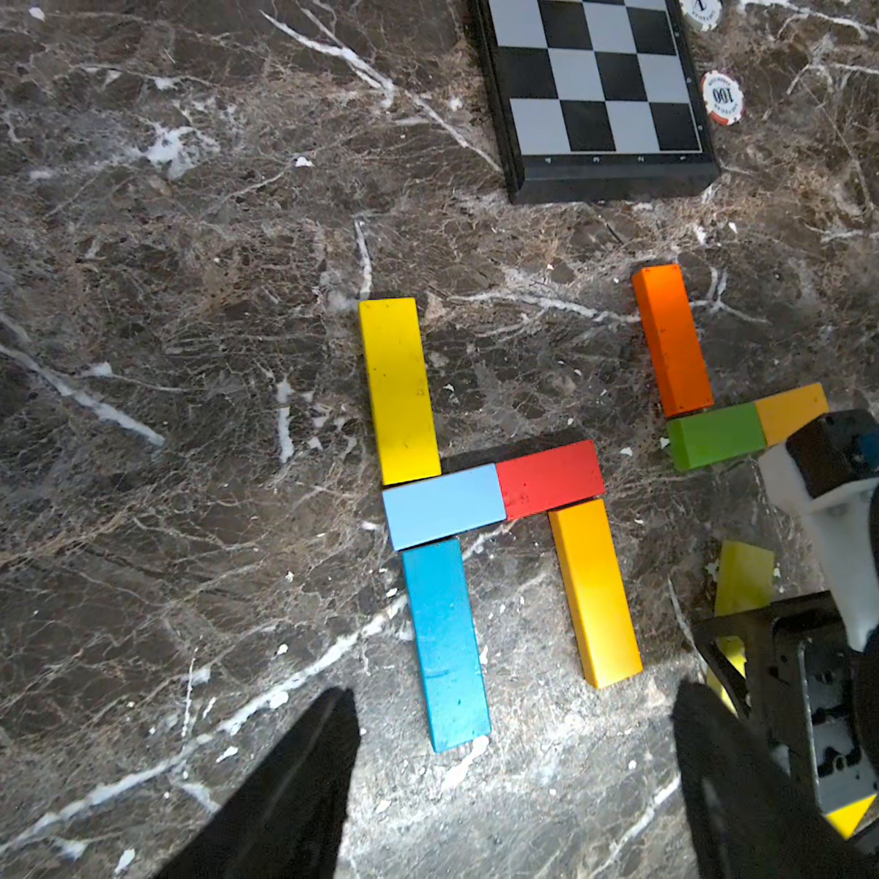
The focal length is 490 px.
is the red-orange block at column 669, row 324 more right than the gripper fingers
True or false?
true
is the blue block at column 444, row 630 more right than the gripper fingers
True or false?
false
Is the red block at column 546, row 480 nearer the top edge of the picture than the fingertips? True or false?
true
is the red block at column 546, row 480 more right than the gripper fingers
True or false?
true
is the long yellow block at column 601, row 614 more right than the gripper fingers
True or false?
true
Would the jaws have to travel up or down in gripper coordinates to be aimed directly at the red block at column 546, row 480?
down
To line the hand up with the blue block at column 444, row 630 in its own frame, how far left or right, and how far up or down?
0.031 metres to the left, 0.105 metres down
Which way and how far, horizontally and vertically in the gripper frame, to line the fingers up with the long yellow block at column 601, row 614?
0.050 metres to the right, 0.118 metres down
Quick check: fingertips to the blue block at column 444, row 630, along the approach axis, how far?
0.112 metres
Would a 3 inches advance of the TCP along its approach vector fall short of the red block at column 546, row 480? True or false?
true
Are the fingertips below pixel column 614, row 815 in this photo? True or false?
false
